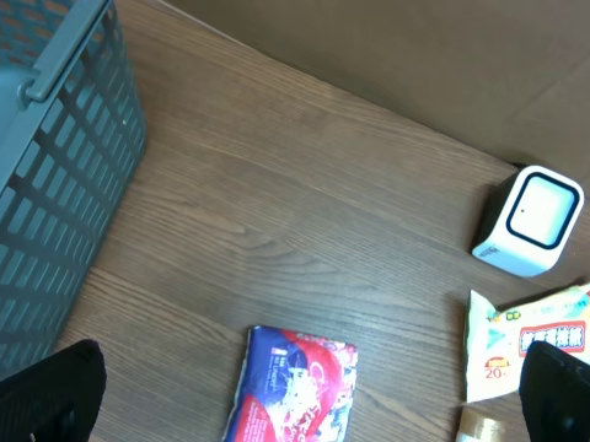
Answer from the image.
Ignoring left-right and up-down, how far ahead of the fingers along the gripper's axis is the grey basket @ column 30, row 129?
about 0.179 m
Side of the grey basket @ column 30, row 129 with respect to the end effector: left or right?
left
